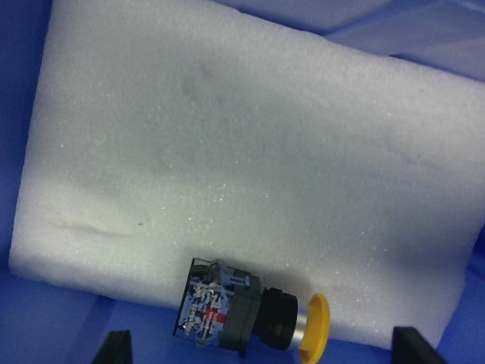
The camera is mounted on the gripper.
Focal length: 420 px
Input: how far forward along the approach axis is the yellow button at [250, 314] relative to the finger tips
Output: 0.054 m
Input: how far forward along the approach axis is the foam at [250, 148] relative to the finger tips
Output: 0.076 m
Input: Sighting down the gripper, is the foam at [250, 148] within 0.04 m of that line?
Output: no
